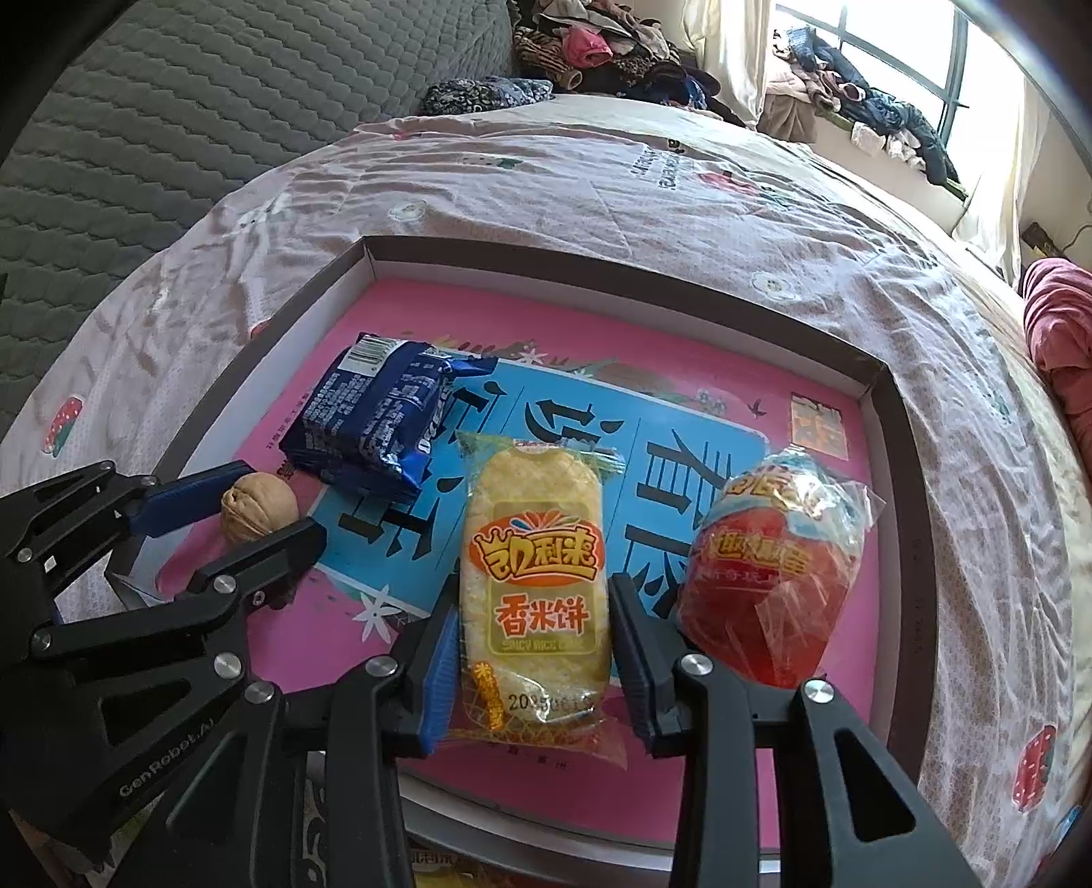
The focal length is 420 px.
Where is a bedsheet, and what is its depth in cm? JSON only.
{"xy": [725, 207], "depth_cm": 29.0}
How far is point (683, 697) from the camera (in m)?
0.07
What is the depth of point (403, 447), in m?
0.14
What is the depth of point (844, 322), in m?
0.20
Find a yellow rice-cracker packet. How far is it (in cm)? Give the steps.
Position in the image: (532, 568)
Endpoints: (461, 595), (607, 599)
Apparent span = √((607 - 461)² + (599 - 595)²) = 146 px
Physical span ≈ 3.8 cm
Depth = focal length × physical span / apparent span = 420 × 3.8 / 146 = 10.9 cm
